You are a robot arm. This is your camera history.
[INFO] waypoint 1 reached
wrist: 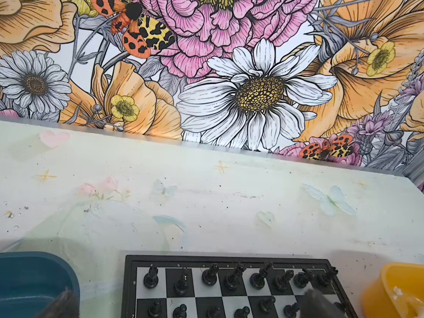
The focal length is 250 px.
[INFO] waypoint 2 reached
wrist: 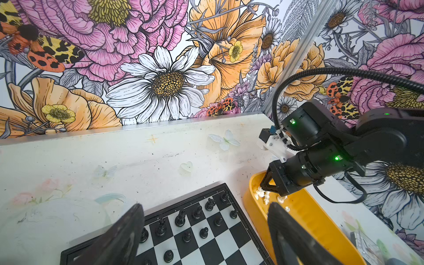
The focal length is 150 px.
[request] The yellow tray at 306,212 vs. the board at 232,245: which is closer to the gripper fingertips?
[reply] board
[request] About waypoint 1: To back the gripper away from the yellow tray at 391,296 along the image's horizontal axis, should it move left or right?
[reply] left
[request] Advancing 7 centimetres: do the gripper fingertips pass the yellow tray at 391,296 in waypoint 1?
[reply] no
